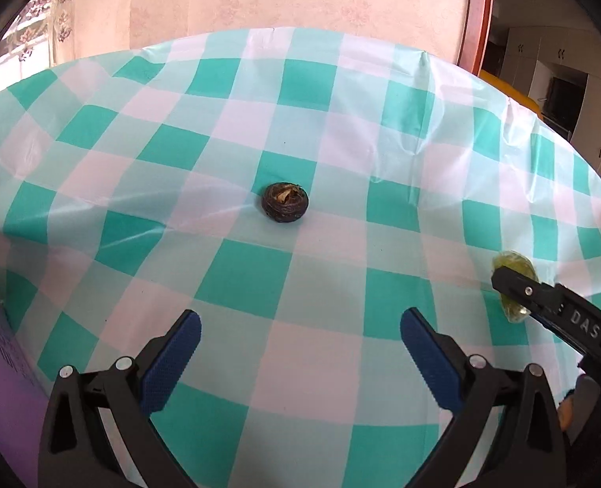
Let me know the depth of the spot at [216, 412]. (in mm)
103
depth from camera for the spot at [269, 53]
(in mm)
212
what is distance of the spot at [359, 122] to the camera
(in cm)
22.8
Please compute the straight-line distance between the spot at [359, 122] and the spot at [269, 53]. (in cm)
13.2
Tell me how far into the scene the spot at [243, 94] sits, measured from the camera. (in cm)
23.0
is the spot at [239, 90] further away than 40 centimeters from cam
No.
